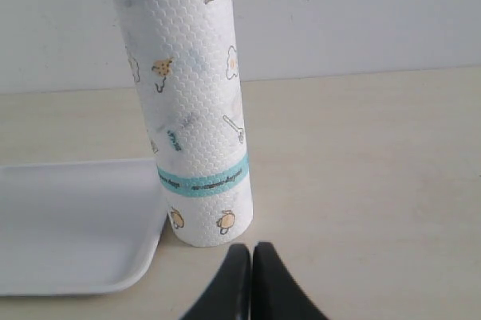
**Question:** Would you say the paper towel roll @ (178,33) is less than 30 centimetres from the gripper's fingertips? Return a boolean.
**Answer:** true

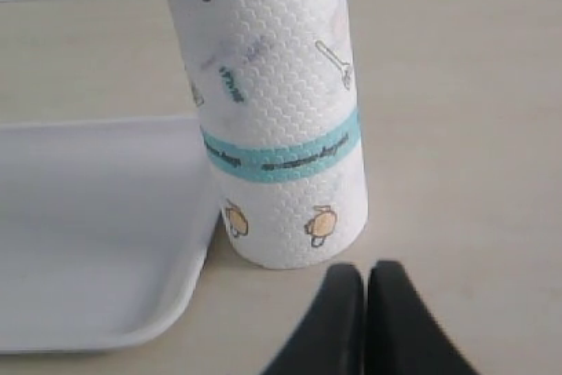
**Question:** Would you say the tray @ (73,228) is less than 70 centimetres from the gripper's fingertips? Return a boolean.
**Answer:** true

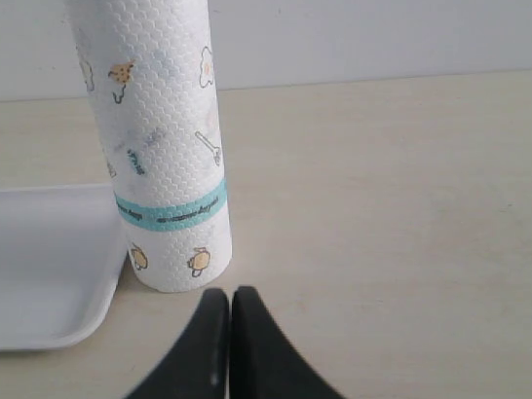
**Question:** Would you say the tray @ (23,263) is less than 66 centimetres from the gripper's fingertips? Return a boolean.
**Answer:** true

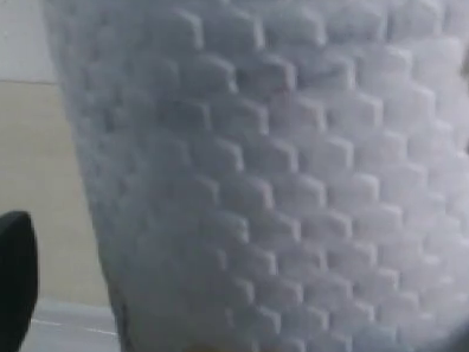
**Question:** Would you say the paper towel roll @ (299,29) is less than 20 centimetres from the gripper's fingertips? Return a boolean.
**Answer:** true

